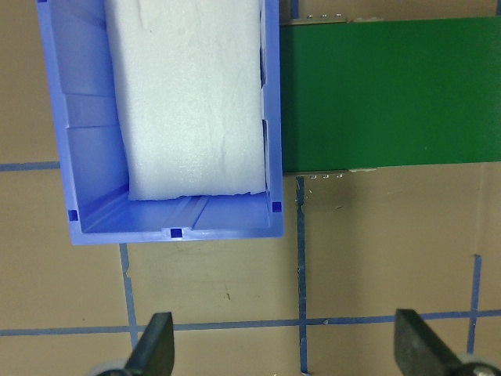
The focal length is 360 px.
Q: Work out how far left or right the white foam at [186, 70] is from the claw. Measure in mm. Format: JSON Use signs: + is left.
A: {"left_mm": 89}
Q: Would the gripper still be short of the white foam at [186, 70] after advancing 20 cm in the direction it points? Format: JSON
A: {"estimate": true}
